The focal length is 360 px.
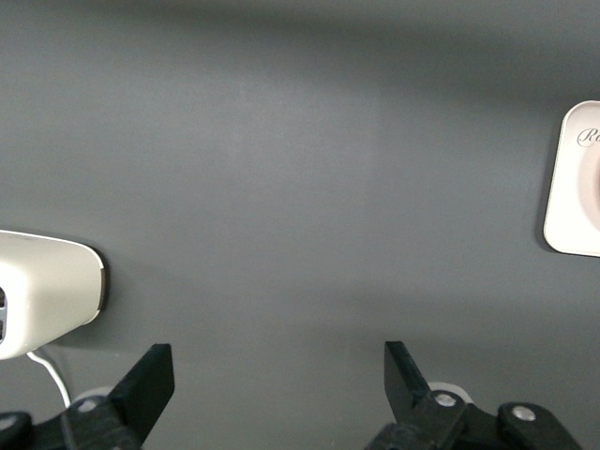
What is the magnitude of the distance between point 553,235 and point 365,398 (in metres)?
0.387

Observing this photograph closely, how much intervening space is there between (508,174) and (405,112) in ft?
0.593

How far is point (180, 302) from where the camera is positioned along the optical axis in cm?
59.4

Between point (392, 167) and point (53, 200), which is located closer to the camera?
point (392, 167)

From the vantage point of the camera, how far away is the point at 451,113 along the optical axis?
539mm

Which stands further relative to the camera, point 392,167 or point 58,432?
point 392,167

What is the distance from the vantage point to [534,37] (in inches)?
20.57

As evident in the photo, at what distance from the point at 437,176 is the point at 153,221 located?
451mm

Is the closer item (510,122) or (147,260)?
(510,122)

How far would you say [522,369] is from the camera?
1.865 feet

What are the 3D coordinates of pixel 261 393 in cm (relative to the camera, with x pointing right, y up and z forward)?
(-6.9, -27.2, 60.0)

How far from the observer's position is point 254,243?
1.891ft

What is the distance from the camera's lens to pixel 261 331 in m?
0.590

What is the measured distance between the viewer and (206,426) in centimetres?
61.1

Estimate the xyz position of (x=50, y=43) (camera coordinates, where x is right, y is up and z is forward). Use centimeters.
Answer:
(-39.7, 29.1, 56.6)

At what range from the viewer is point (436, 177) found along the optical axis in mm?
549

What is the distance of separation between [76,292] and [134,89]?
0.320 metres

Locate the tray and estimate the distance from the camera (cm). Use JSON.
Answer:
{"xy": [567, 187], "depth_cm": 53.6}
